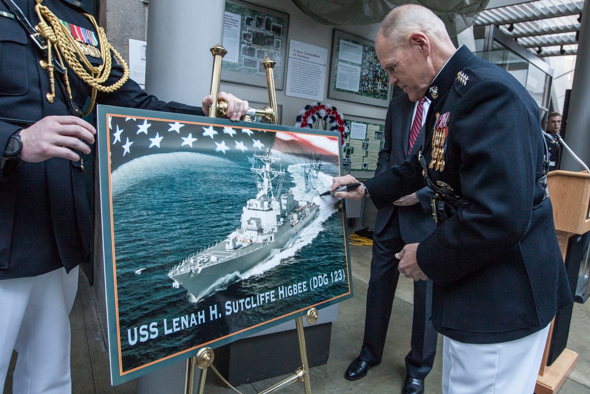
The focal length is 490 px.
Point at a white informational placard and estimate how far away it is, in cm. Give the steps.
Location: (306, 71)
Edges: (305, 42), (307, 98)
Apparent size = √((307 − 305)² + (98 − 42)²) = 56 px
True size ≈ 45.3 cm
Depth = focal length × true size ÷ apparent size = 490 × 45.3 ÷ 56 = 396.4 cm
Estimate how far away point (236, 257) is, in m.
1.365
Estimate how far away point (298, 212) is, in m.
1.542
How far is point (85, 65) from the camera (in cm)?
131.3
